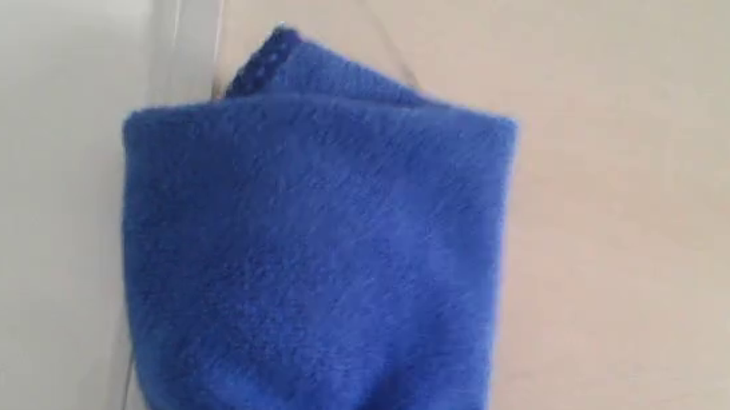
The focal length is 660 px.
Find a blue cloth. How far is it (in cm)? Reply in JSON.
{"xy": [313, 221], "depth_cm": 13.5}
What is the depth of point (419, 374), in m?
0.14
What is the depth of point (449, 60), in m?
0.19
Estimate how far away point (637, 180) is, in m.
0.20
